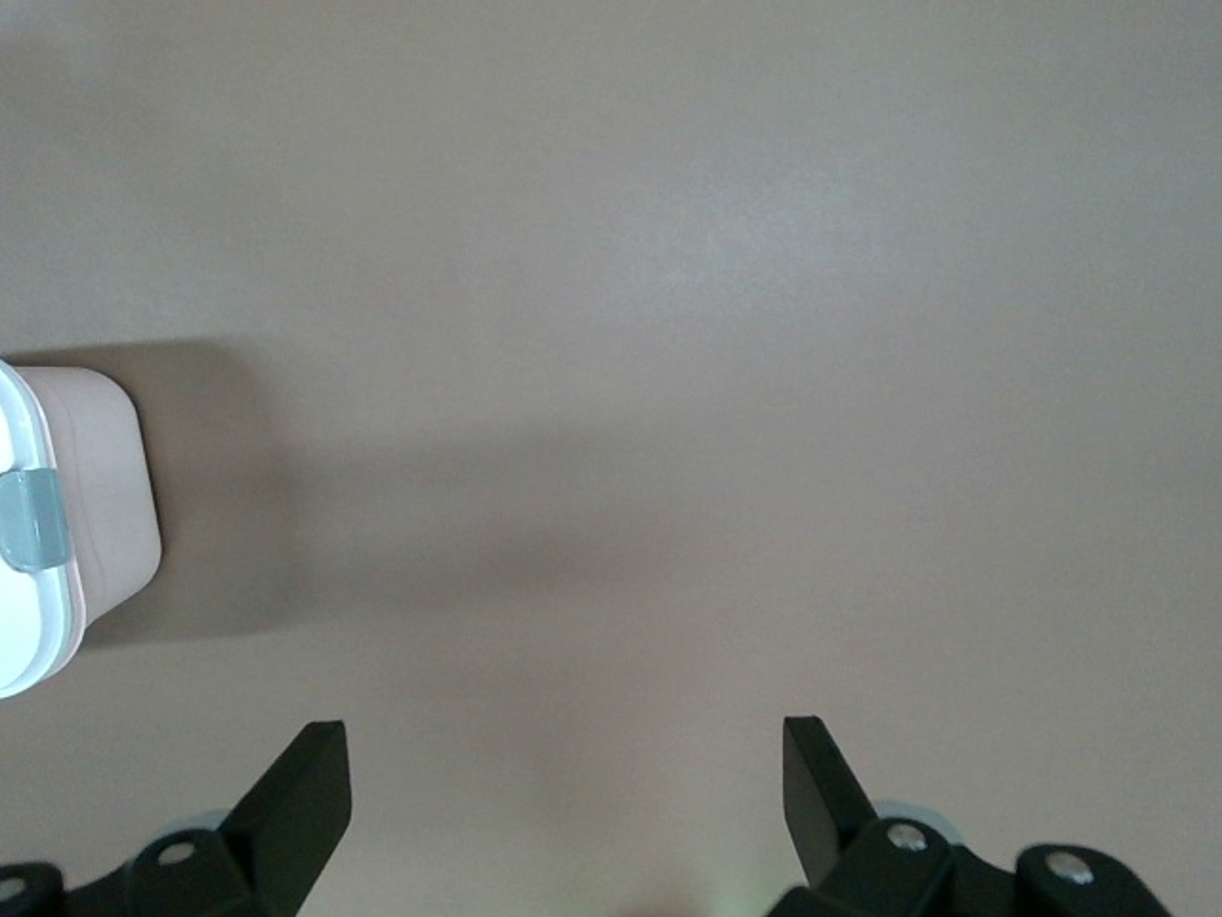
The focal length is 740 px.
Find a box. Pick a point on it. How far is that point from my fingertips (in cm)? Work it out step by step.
Where the fingertips would meet: at (566, 730), depth ≈ 16.4 cm
Box: at (54, 524), depth ≈ 48.7 cm
Forward = object depth - fingertip depth = 48.7 - 16.4 = 32.3 cm
Right of the fingertips ≈ -36.3 cm
Down from the fingertips ≈ -1.8 cm
Total distance = √(forward² + right² + down²) = √(32.3² + (-36.3)² + (-1.8)²) = 48.6 cm
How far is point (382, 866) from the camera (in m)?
0.70
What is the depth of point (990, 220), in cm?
57.1
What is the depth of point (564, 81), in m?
0.56
